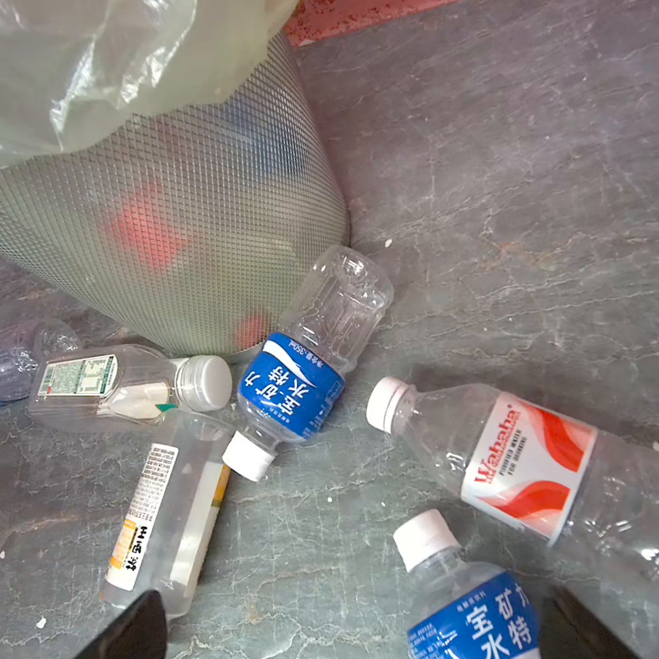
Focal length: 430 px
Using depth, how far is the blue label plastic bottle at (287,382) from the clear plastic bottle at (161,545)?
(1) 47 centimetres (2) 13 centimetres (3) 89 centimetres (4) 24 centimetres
2
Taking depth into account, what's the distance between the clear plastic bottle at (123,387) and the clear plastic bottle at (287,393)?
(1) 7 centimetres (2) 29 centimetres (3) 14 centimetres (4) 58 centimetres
3
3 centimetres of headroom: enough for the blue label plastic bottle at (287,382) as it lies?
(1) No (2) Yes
1
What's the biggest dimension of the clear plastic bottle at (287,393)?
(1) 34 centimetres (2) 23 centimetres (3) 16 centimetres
3
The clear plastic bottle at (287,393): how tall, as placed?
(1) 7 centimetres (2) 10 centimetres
1
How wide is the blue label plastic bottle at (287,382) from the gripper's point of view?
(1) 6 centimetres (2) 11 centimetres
1
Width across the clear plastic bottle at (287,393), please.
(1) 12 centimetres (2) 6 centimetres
2
